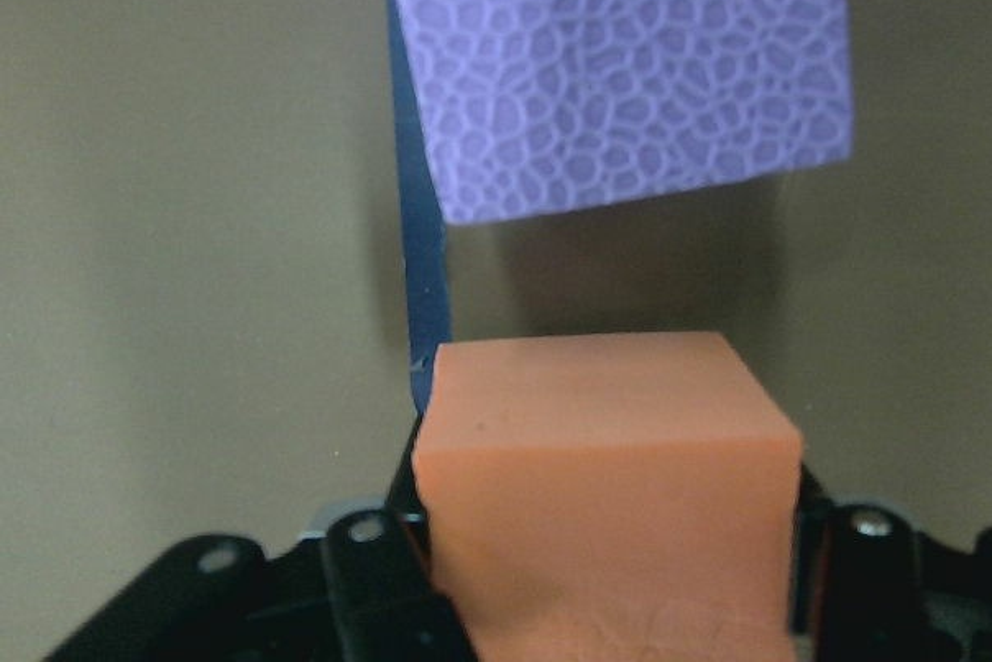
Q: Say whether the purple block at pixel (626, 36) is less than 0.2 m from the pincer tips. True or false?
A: True
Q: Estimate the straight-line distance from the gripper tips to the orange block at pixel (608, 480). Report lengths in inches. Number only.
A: 1.5
